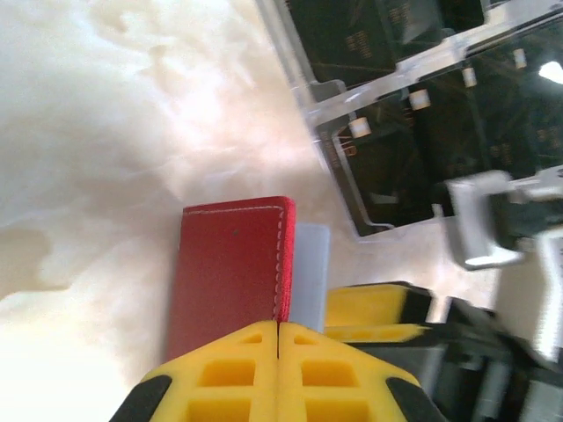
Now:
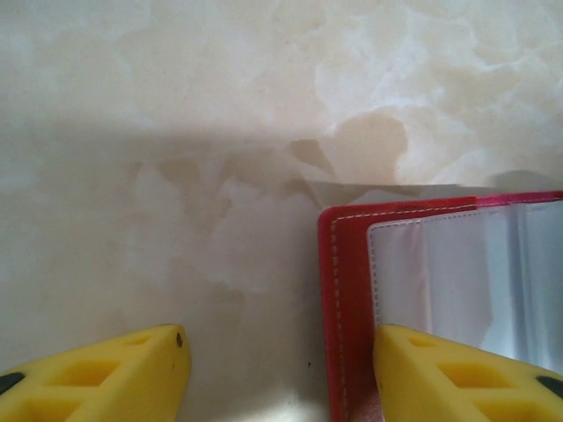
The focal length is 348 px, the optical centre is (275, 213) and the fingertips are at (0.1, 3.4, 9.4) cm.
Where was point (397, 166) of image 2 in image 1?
[41, 268]
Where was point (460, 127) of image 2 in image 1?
[108, 226]
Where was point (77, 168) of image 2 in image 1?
out of view
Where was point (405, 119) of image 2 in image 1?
[47, 227]
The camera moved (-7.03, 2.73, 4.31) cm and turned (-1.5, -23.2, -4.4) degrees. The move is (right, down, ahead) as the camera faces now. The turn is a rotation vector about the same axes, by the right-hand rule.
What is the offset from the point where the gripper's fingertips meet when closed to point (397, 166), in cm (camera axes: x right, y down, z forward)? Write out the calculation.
In image 1: (41, 268)
Lens distortion: small
Without the rotation = (41, 268) rotated by (1.5, 23.2, 4.4) degrees = (207, 240)
Disparity in x = 207 - 397 = -190 px
Pixels from centre = 207 - 275 = -68 px
Depth = (focal length * move right - pixels from centre * move ahead) / disparity = (348 * (-7.03) - (-68) * 4.31) / (-190) = (-2446.44 - (-293.08)) / (-190) = -2153.36 / (-190) = 11.3 cm
Right of the camera = (x - centre x) * depth / focal length = (397 - 275) * 11.3 / 348 = 4.0 cm
Down from the camera = (y - centre y) * depth / focal length = (166 - 213) * 11.3 / 348 = -1.5 cm
From the fingertips = (right, down, depth) - fingertips = (4.0, -1.5, 11.3) - (0.1, 3.4, 9.4) = (3.9, -4.9, 1.9) cm
Is that point where the fingertips would close? no
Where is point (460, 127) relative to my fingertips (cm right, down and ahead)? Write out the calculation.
In image 1: (108, 226)
Lens distortion: small
Without the rotation = (108, 226) rotated by (1.5, 23.2, 4.4) degrees = (260, 209)
Disparity in x = 260 - 460 = -200 px
Pixels from centre = 260 - 275 = -15 px
Depth = (focal length * move right - pixels from centre * move ahead) / disparity = (348 * (-7.03) - (-15) * 4.31) / (-200) = (-2446.44 - (-64.65)) / (-200) = -2381.79 / (-200) = 11.9 cm
Right of the camera = (x - centre x) * depth / focal length = (460 - 275) * 11.9 / 348 = 6.3 cm
Down from the camera = (y - centre y) * depth / focal length = (127 - 213) * 11.9 / 348 = -2.9 cm
From the fingertips = (right, down, depth) - fingertips = (6.3, -2.9, 11.9) - (0.1, 3.4, 9.4) = (6.2, -6.3, 2.5) cm
Is that point where the fingertips would close? no
